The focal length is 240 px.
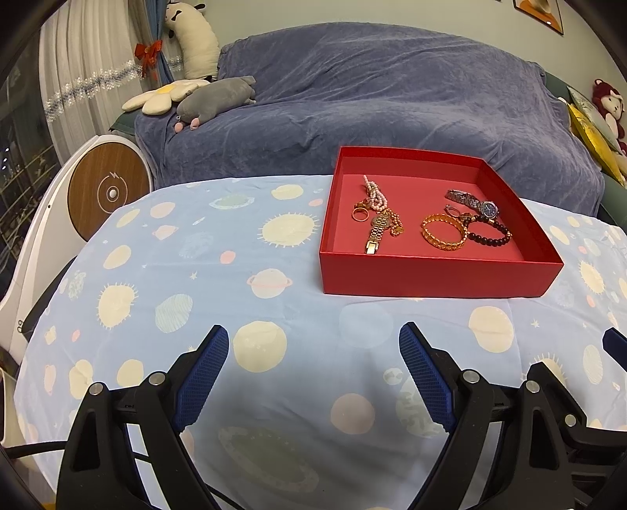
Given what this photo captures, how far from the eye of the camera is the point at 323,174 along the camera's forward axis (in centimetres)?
80.8

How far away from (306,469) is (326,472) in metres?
0.013

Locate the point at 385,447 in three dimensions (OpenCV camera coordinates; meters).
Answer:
(0.045, 0.118, 0.119)

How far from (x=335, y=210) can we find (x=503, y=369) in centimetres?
23.6

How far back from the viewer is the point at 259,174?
2.818 feet

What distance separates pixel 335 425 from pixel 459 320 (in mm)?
131

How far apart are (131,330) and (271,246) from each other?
18.4 cm

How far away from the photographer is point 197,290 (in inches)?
8.96

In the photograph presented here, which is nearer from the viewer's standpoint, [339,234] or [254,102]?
[339,234]

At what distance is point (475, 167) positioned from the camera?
0.310 metres

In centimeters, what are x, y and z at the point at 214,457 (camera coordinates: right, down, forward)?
(-6.9, 13.4, 11.7)

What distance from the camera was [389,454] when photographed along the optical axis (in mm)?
114

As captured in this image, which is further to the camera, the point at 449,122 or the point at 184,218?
the point at 449,122

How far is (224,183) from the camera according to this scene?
1.311ft

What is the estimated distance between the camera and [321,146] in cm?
75.6

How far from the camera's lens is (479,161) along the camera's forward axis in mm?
301

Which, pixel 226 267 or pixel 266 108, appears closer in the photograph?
pixel 226 267

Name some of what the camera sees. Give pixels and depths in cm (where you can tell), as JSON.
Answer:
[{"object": "gold watch", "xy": [376, 231], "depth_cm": 25.1}, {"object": "tablecloth", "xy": [163, 274], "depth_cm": 24.8}, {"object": "red tray", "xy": [439, 274], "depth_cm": 17.4}, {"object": "sofa", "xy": [392, 97], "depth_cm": 84.6}, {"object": "gold chain", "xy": [395, 225]}]
